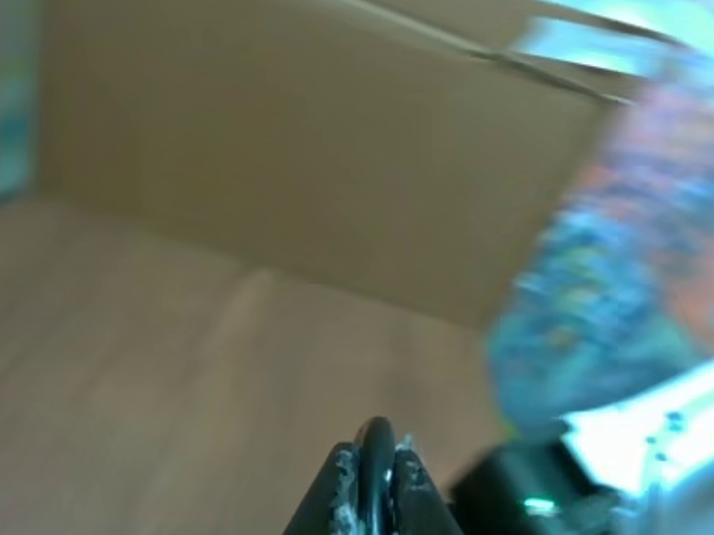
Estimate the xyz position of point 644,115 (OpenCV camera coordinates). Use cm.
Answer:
(43.0, -22.7, 87.2)

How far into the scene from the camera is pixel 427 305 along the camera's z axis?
103.7 cm

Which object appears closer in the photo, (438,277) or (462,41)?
(462,41)

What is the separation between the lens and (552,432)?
359 millimetres

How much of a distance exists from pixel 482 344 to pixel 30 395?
0.678 metres

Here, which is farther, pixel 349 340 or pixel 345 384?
pixel 349 340

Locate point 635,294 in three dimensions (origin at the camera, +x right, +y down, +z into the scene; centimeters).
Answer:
(49.4, 4.8, 104.0)

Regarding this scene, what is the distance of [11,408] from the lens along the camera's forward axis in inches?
25.89

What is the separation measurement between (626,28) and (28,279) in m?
0.868

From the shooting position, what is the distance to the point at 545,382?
1159 millimetres

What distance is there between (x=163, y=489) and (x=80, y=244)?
439mm

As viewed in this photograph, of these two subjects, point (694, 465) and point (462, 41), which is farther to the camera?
point (462, 41)

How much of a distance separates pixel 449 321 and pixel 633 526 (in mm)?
722

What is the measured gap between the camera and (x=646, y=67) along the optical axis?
804 millimetres

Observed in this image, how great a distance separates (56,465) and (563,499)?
51.7cm

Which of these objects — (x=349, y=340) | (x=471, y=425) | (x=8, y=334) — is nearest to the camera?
(x=8, y=334)

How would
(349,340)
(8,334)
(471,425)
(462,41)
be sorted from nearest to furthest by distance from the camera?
(8,334) → (462,41) → (471,425) → (349,340)

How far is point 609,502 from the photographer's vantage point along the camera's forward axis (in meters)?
0.322

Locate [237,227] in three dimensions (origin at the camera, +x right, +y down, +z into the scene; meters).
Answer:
(-0.192, -0.064, 0.976)

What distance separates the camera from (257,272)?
99.6 cm

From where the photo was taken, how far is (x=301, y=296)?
980 millimetres

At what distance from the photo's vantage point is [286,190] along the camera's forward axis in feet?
3.073

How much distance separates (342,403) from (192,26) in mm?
546
